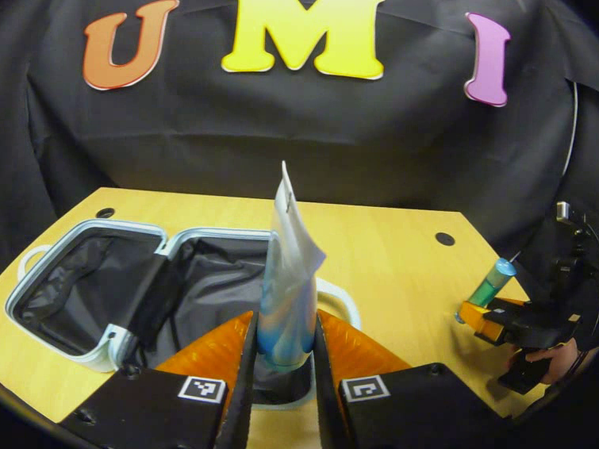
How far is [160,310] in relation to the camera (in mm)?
278

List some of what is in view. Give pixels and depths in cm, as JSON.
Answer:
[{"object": "tube", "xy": [289, 282], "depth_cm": 10.3}, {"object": "open suitcase", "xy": [101, 290], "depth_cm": 26.9}]

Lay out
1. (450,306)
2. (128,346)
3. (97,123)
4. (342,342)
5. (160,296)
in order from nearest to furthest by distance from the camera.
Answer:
(342,342)
(128,346)
(160,296)
(450,306)
(97,123)

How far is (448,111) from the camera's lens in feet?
1.528

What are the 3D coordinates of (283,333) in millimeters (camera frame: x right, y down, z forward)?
(-7, 60, 111)

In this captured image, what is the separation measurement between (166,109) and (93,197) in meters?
0.368

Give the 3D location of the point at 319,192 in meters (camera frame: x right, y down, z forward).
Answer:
(0.049, -0.089, 0.608)

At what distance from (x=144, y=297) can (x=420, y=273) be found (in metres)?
0.468

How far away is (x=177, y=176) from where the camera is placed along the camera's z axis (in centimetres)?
57.2

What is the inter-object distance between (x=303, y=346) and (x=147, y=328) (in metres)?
0.240

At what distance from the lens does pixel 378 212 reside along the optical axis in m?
0.627

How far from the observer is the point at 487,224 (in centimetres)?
66.6

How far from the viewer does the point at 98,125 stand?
45.9cm

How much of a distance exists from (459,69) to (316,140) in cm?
42.5

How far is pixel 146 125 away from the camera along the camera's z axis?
48.0 cm

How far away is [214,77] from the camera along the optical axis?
428mm

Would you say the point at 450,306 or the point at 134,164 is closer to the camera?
the point at 450,306
